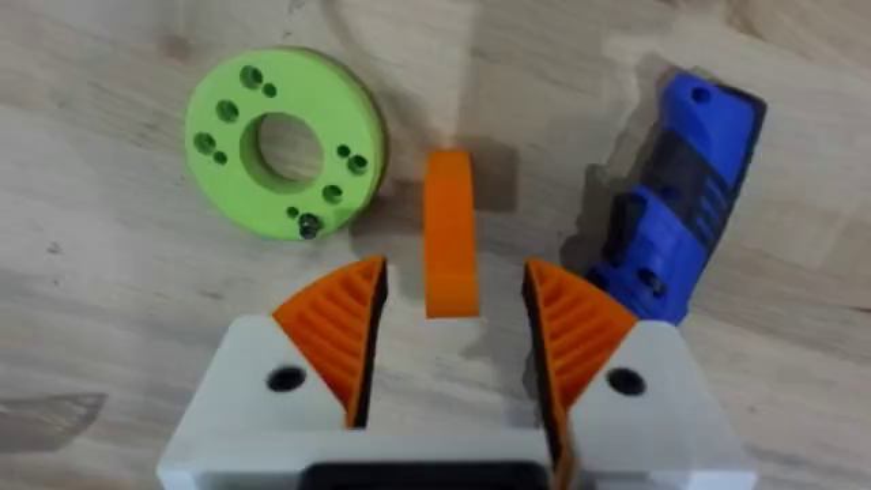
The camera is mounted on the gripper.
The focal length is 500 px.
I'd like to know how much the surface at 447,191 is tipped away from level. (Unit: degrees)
72
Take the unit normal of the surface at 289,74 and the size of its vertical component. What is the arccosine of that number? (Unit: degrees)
3
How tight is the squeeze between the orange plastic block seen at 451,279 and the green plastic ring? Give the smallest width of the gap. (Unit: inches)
0.8
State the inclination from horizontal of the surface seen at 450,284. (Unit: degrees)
30
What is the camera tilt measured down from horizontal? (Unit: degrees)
64
